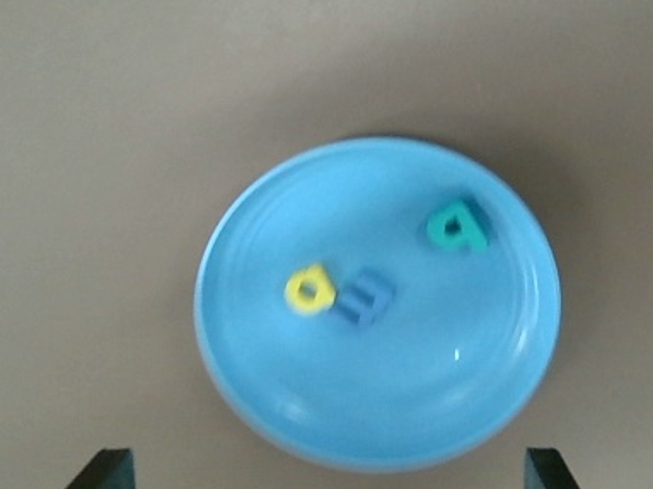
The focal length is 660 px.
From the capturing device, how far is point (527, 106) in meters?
0.337

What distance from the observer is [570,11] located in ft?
1.045

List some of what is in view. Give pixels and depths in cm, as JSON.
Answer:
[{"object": "blue plate", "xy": [386, 394], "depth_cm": 39.7}]

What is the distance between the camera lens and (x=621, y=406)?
1.295 ft

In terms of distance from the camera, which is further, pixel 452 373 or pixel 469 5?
pixel 452 373

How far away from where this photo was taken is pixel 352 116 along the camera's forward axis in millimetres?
346

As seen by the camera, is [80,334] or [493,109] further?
[80,334]

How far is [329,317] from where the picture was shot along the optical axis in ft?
1.249

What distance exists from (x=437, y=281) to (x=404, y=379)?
6.5cm

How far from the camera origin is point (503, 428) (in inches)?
15.99

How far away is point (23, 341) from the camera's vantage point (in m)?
0.409

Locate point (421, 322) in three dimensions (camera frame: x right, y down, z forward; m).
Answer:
(0.055, 0.045, 0.379)

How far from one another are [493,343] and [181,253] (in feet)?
0.608

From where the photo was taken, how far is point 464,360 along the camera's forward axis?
384 mm

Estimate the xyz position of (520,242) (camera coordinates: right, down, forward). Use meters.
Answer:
(0.104, -0.001, 0.347)

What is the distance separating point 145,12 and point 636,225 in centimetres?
28.5

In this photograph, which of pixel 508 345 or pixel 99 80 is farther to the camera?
pixel 508 345

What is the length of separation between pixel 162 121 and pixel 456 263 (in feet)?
0.578
